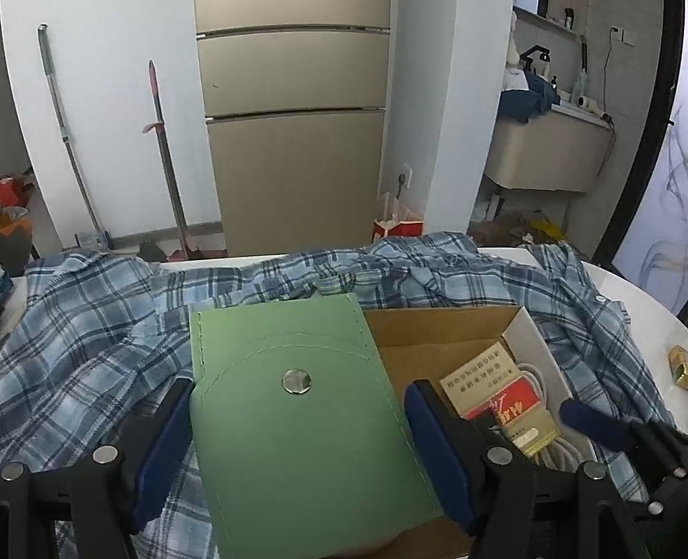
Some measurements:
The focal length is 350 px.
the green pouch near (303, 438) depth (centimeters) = 10.2
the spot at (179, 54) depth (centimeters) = 105.0
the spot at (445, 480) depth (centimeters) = 7.8
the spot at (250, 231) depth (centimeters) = 112.8
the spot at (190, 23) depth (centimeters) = 98.0
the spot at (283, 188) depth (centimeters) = 105.5
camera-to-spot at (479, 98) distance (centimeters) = 107.5
